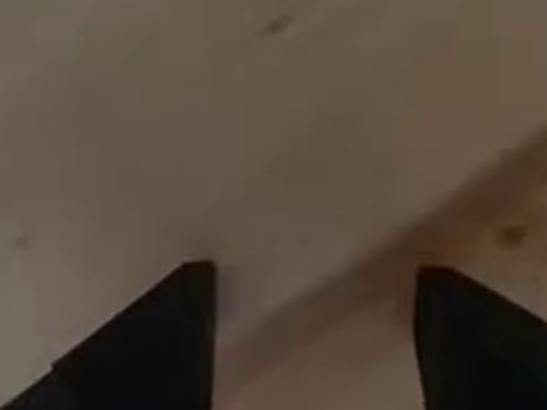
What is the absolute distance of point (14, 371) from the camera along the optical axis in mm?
115

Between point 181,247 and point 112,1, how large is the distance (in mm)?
32

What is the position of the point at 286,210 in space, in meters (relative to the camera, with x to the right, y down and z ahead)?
(0.002, 0.001, 0.106)

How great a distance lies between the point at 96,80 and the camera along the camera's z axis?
100 mm

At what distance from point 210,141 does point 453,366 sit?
3.8 centimetres

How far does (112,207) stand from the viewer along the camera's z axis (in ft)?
0.347

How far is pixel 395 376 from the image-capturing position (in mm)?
116

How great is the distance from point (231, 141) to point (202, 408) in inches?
1.23

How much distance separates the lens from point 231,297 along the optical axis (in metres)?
0.111

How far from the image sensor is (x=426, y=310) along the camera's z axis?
0.341 ft

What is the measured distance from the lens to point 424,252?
109 millimetres

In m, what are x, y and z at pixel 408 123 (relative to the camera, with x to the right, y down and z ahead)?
(0.016, -0.010, 0.102)

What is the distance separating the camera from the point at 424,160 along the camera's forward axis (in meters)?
0.104

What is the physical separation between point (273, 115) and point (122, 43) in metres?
0.019

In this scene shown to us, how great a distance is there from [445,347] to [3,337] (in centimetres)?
5.7

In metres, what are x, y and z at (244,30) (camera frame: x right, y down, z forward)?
(-0.003, -0.020, 0.097)

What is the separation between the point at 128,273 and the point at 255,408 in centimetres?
2.6

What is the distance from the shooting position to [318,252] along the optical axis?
109 mm
